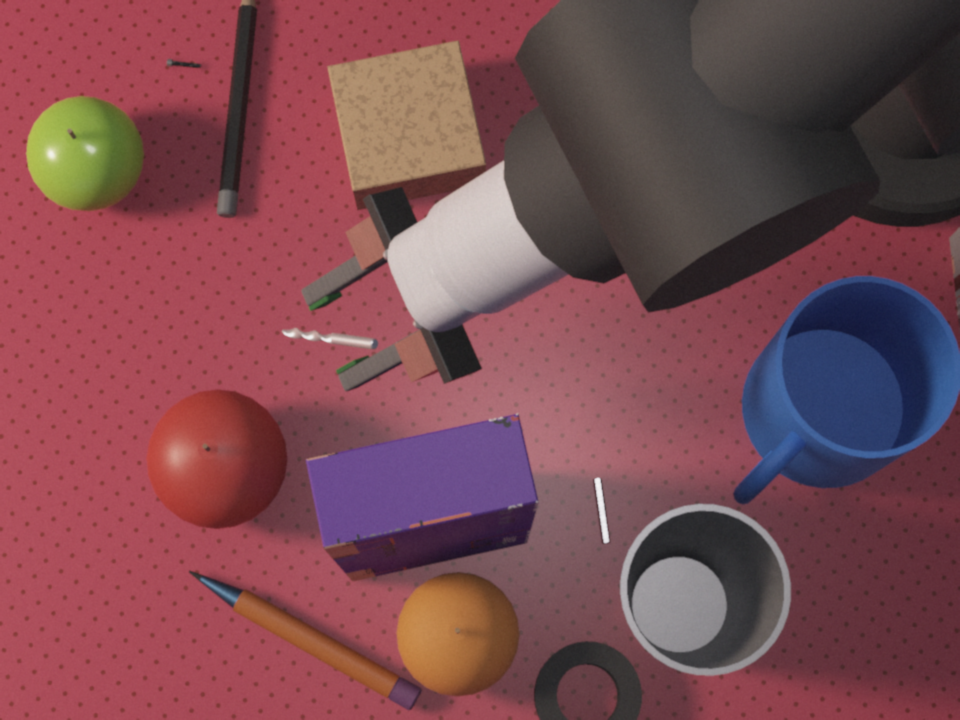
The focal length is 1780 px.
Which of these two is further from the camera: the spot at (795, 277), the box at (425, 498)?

the spot at (795, 277)

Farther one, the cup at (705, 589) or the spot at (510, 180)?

the cup at (705, 589)

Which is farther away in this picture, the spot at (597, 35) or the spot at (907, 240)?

the spot at (907, 240)

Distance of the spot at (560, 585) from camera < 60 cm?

no

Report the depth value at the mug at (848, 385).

95.0 cm

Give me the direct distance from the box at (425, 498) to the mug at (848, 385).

29.4 cm

